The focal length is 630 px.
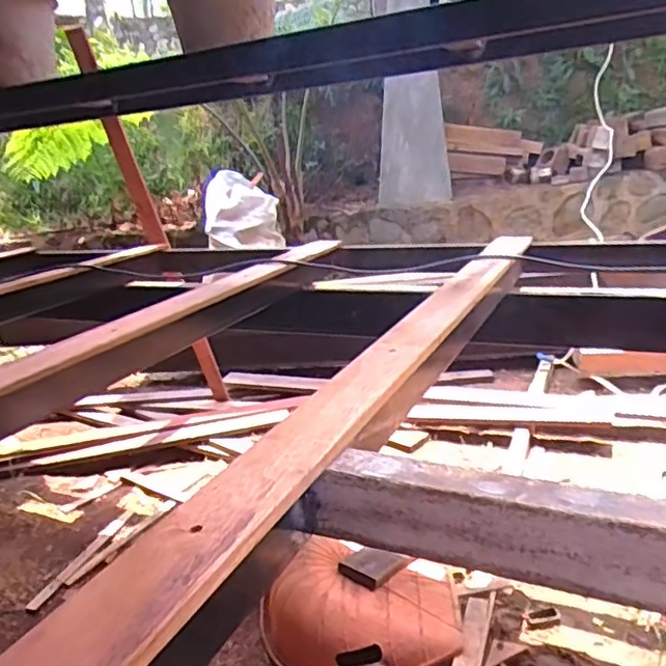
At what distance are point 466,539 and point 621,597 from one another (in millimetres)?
94

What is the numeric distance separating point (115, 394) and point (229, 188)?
2.999 ft

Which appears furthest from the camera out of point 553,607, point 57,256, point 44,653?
point 57,256

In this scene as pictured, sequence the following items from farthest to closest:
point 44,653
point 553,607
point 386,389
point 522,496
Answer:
point 553,607 → point 386,389 → point 522,496 → point 44,653

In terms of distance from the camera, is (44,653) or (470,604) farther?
(470,604)

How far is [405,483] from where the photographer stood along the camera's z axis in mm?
426

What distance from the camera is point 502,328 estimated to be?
2048mm

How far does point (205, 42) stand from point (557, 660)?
51.55 inches

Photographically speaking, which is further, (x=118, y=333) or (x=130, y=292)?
(x=130, y=292)

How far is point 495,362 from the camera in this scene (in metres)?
2.084

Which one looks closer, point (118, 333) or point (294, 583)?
point (118, 333)

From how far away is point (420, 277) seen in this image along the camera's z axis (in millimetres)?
1434

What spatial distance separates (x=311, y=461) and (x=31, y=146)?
8.598ft

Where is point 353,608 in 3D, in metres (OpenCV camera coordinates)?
(0.036, 0.497, 1.139)

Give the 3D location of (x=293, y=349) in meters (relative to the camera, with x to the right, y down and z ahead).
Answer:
(-0.138, 0.055, 2.160)

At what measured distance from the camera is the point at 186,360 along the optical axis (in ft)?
7.432

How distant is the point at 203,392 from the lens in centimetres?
216.8

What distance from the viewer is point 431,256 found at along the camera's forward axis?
4.654 feet

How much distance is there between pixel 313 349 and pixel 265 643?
1152 millimetres

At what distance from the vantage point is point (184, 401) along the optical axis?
86.04 inches

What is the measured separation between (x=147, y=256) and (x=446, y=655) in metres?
1.048

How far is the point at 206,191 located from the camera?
2497mm

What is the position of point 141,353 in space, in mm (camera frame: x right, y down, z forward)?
(-280, 30, 911)
